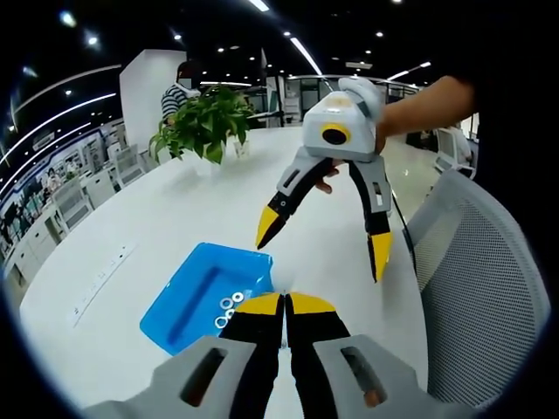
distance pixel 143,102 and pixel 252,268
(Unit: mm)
about 3399 mm
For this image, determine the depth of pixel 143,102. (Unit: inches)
about 78.1 in
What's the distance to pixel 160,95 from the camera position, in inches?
about 83.6 in
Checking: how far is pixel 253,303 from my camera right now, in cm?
about 9.1 cm
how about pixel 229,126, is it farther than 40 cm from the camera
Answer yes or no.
yes
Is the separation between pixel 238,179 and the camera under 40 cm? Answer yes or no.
no
